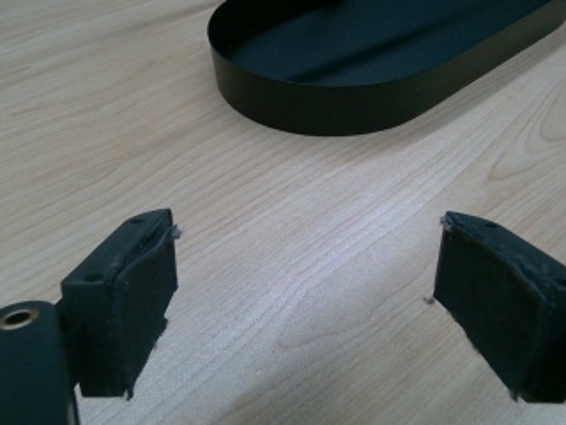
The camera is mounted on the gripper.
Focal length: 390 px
Next, the distance between the spot at (82,25) and the spot at (313,314). Measure in centimeters. Digits only.
31.9
how far apart the spot at (397,270) and the spot at (43,57)
Measure in centimeters. Digits only.
29.8
Okay, how far behind the spot at (397,270) does the spot at (43,57) sit? Measure in centimeters. Digits only.
12.7
I'd like the distance from the camera to the spot at (128,54). Measure in centimeters. Digits only.
28.2
How far is the spot at (128,54) from the spot at (53,232)? Measure in centimeters. Digits only.
16.7
